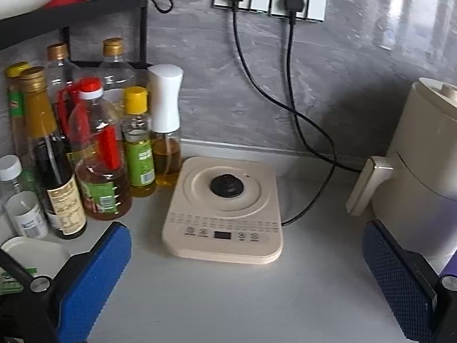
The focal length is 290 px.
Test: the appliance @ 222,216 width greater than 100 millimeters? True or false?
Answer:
True
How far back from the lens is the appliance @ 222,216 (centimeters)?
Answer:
42.5 centimeters
